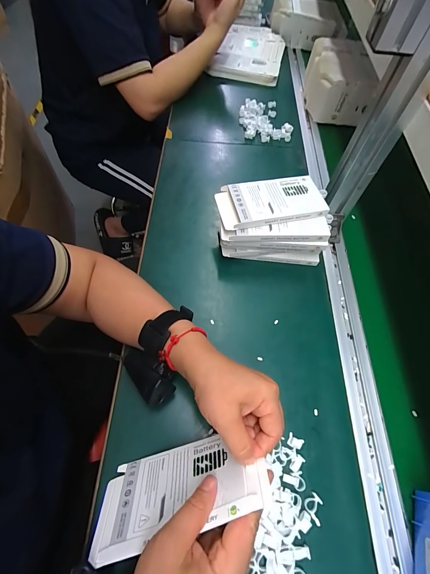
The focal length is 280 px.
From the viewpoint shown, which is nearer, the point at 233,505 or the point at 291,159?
the point at 233,505

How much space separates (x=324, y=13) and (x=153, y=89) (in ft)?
1.644

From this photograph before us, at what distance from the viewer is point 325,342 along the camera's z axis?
394 mm

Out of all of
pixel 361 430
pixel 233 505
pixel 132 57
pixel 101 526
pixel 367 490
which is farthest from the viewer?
pixel 132 57

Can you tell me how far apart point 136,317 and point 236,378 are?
0.135 m

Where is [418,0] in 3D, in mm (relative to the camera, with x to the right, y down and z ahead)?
(176, -247, 241)

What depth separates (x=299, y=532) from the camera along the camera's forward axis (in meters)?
0.284

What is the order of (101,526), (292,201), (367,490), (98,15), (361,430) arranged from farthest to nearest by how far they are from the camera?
(98,15), (292,201), (361,430), (367,490), (101,526)

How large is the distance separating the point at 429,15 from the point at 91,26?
0.551 m

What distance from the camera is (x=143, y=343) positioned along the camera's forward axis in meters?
0.309

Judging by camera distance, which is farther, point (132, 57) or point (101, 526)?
point (132, 57)

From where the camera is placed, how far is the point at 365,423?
353mm

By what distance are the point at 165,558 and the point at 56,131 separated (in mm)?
973

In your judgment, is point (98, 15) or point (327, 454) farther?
point (98, 15)

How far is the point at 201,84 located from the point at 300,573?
2.954ft

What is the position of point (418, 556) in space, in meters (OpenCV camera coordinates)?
(0.207, 0.274, 0.285)

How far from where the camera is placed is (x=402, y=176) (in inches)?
23.94

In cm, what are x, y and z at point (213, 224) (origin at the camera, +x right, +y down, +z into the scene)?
(-0.2, -10.8, 48.3)

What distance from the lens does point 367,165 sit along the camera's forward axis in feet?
1.254

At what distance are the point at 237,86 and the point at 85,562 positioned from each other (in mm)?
892

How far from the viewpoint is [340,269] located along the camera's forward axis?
0.463m

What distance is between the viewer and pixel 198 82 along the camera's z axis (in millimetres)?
700

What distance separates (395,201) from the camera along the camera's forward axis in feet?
2.093
